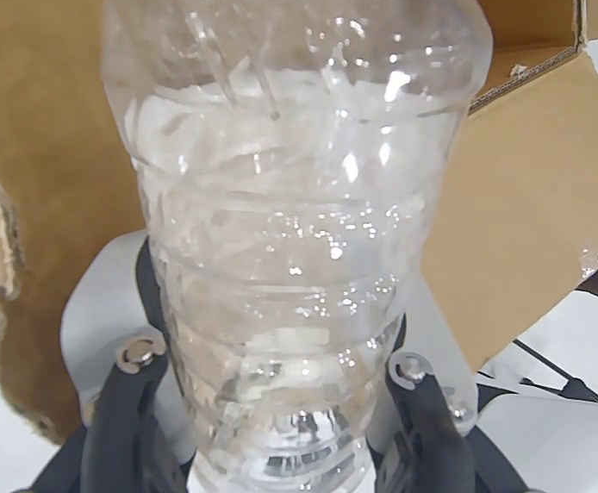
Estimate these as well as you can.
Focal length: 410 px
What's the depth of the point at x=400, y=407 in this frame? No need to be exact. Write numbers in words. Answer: Nine centimetres.
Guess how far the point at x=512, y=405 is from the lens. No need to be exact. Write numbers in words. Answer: Fifty-six centimetres.
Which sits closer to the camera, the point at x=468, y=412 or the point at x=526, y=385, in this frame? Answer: The point at x=468, y=412.
